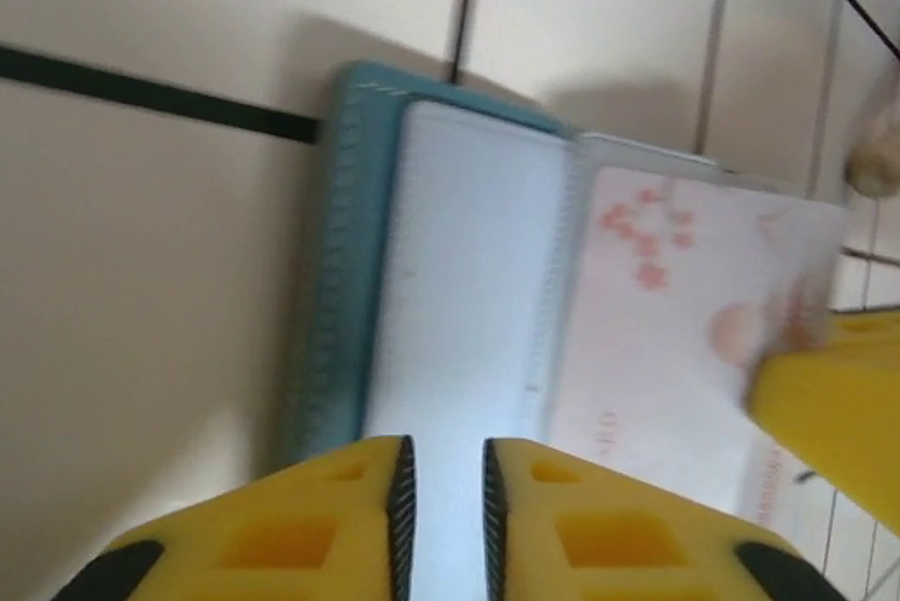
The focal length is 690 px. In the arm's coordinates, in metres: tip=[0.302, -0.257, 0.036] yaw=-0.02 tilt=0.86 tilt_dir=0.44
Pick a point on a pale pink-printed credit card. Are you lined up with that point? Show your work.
Pale pink-printed credit card: pixel (677, 321)
Going straight down, the gripper lands at: (368, 430)
Gap right in the image ≈ 0.063 m
Gap up in the image ≈ 0.008 m
Image right, in the arm's axes = (cos(yaw), sin(yaw)) = (cos(-0.02), sin(-0.02)) = (1.000, -0.020)
Image up, in the arm's axes = (-sin(yaw), cos(yaw)) = (0.020, 1.000)
Move = gap right × image right + gap up × image up = 0.063 × (1.000, -0.020) + 0.008 × (0.020, 1.000) = (0.063, 0.007) m
Goal = tip + move = (0.302, -0.257) + (0.063, 0.007) = (0.365, -0.250) m
Distance to move = √(0.063² + 0.007²) = 0.063 m
Lined up (within 0.02 m)? 0.063 ≥ 0.02, so no
